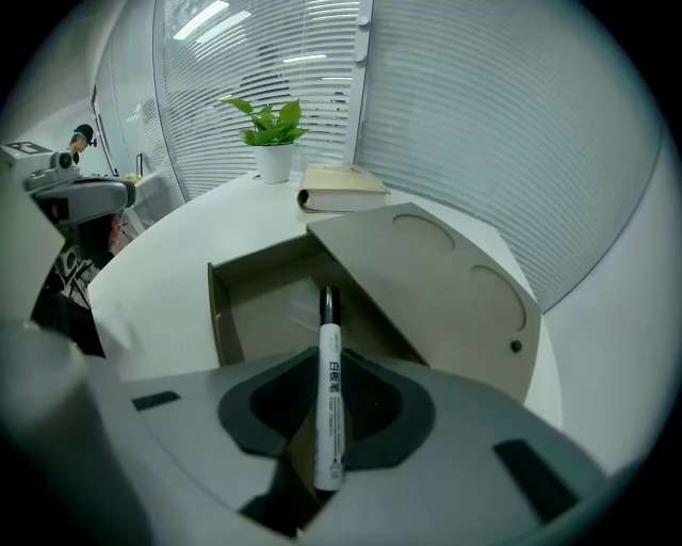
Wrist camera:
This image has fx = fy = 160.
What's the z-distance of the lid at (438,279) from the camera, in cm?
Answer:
That's 12.7 cm.
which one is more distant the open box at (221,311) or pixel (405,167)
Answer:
Pixel (405,167), by depth.
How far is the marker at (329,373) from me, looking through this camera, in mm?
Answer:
The camera is 106 mm from the marker at (329,373).
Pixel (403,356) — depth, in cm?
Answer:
11.9 cm from the camera.
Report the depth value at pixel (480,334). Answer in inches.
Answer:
Looks like 3.6 in.
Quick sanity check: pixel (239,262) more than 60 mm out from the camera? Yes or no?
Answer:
yes
